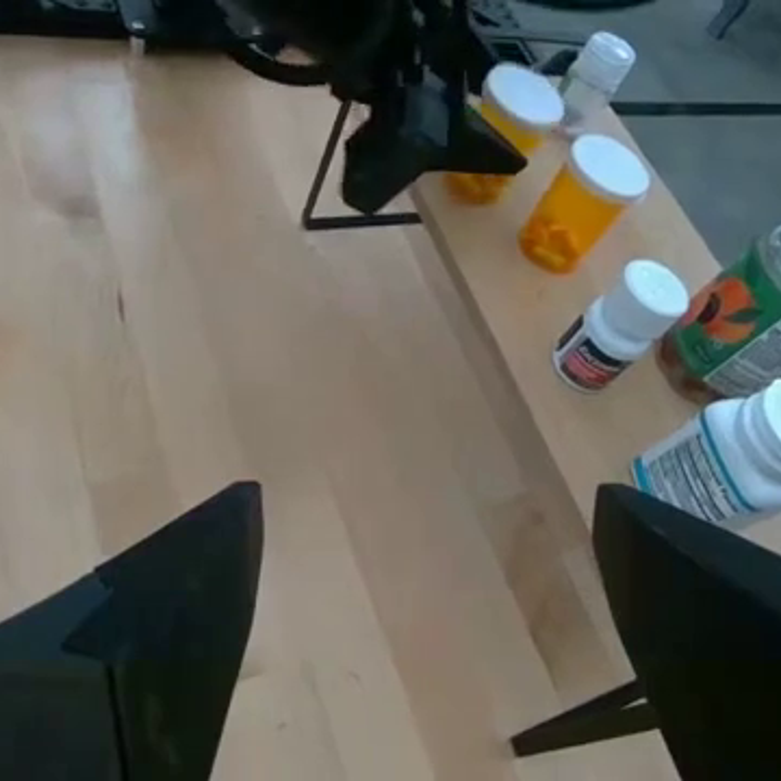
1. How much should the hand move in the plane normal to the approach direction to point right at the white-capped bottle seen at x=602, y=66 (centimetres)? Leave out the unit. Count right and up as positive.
[+12.6, +9.3]
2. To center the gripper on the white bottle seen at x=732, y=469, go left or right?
right
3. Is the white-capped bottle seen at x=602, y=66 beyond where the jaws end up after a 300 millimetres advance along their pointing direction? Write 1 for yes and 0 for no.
1
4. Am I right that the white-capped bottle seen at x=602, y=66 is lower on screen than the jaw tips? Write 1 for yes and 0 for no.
0
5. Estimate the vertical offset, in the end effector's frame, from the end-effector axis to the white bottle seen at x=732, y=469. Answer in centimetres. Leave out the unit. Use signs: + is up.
-7.9
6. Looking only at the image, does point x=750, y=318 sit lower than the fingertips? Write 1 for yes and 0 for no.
0
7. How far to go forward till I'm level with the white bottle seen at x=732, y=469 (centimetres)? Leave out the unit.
17.1
